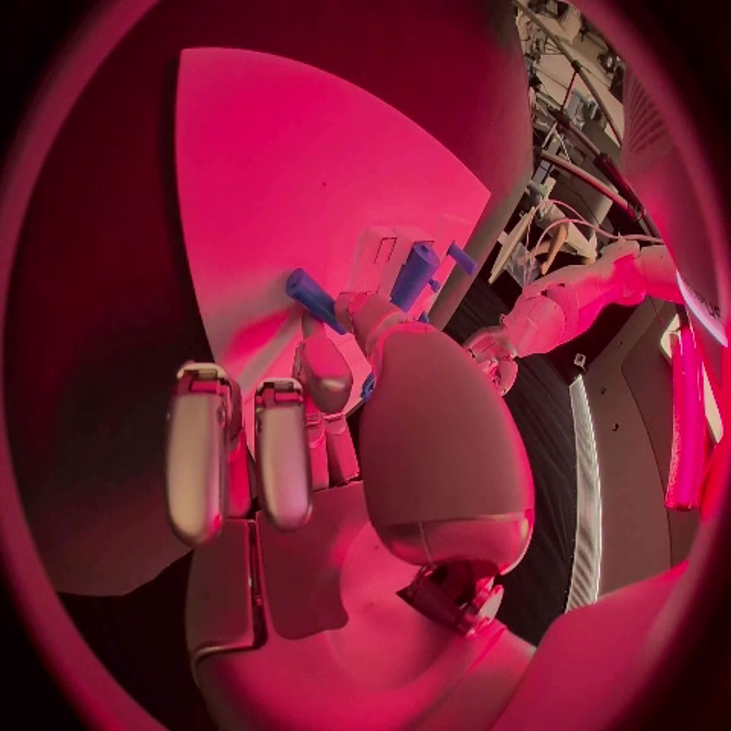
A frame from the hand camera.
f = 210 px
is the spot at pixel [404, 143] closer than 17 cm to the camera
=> Yes
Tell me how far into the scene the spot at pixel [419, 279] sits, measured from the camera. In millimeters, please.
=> The depth is 159 mm.
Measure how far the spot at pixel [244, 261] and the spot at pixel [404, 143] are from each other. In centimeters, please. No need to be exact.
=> That's roughly 11 cm.
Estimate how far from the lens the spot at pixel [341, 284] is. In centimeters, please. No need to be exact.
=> The depth is 15 cm.
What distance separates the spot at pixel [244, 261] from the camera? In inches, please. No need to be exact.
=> Approximately 3 in.
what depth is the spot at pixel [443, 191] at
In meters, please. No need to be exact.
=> Around 0.16 m.
